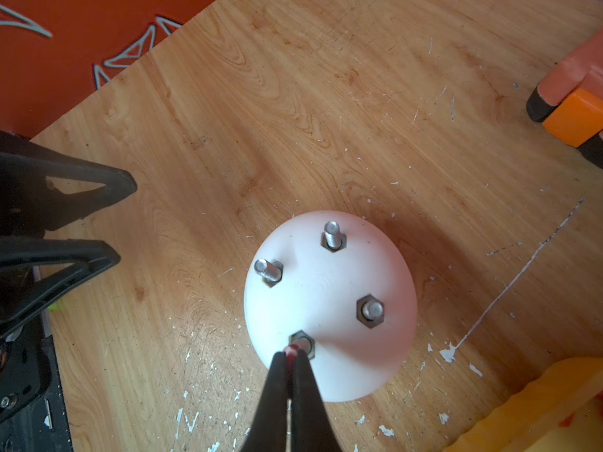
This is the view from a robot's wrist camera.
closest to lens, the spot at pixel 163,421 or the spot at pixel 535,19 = the spot at pixel 163,421
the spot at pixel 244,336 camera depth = 25 cm
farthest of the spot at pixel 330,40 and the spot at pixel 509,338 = the spot at pixel 330,40
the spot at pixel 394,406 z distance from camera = 21 cm
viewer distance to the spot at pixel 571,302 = 21 cm
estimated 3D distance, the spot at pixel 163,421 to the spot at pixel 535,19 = 57 cm
